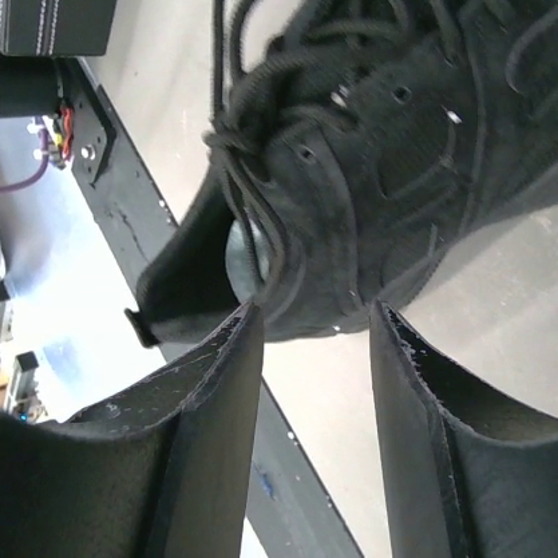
Query: fingertips—the shoe at (477, 66) distance? Answer in inches. Leave out the unit.
Result: 3.1
